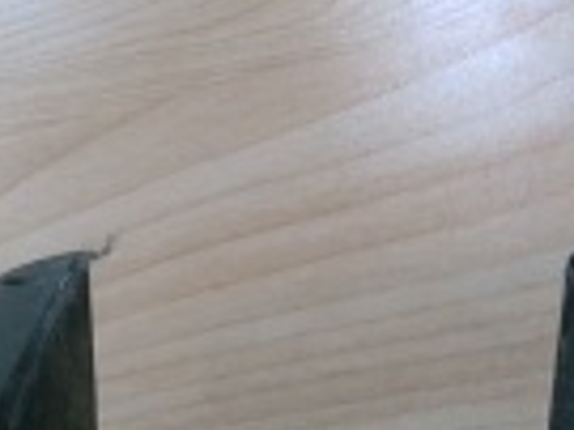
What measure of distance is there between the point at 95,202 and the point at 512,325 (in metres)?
0.085

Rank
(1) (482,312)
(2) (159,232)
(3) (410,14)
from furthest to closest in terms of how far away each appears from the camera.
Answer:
(3) (410,14), (2) (159,232), (1) (482,312)

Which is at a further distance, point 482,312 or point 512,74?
point 512,74

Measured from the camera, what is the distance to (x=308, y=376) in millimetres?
140

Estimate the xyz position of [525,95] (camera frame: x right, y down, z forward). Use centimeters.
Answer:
(4.2, -2.1, 16.7)

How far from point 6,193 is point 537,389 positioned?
0.114 m

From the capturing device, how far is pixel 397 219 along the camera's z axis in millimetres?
156

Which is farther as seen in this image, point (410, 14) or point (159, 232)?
point (410, 14)

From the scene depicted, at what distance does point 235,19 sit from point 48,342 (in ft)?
0.450

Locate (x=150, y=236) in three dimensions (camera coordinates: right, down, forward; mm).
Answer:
(-25, 4, 170)

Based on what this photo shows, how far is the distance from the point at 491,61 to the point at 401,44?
0.019m

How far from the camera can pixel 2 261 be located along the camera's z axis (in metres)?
0.176

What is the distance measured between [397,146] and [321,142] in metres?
0.015

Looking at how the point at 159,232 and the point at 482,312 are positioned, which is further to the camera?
the point at 159,232

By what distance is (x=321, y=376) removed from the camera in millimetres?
139

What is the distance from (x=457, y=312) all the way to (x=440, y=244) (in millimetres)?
14

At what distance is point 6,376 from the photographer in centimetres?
7.4

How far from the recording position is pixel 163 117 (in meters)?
0.191

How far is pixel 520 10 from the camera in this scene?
0.183 metres

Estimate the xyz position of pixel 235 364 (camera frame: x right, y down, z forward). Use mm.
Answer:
(-8, 24, 145)

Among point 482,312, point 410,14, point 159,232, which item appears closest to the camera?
point 482,312

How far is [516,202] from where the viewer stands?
0.152m

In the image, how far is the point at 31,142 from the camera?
19.9 cm
